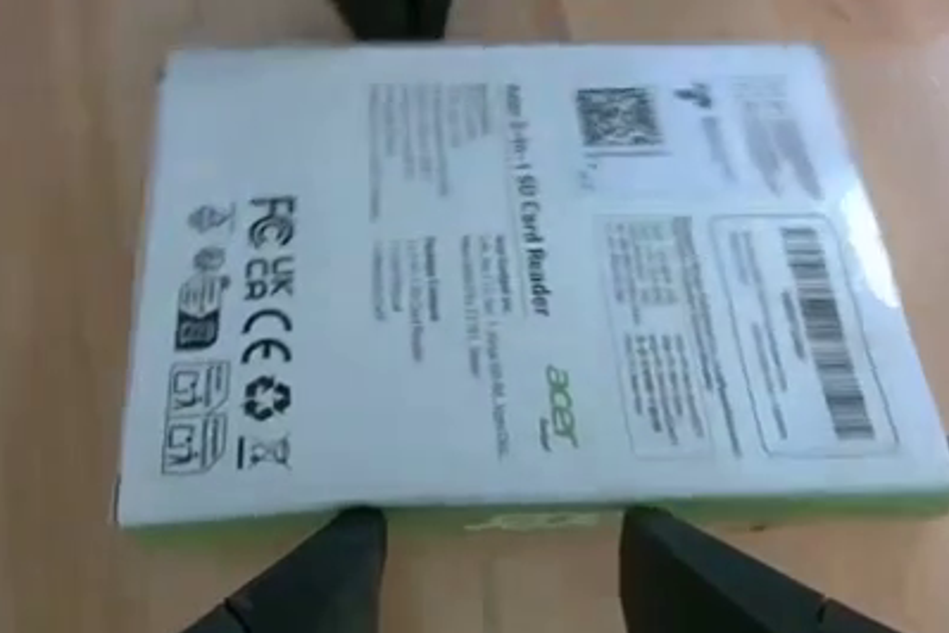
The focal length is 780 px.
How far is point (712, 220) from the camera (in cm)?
12.4
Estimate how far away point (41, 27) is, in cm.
15.2
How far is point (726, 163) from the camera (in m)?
0.13
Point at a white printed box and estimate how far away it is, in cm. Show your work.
Location: (522, 312)
Edge pixels: (139, 286), (893, 286)
Apparent size = 893 - 139 = 754 px
True size ~ 11.8 cm
Depth = focal length * true size / apparent size = 780 * 11.8 / 754 = 12.2 cm
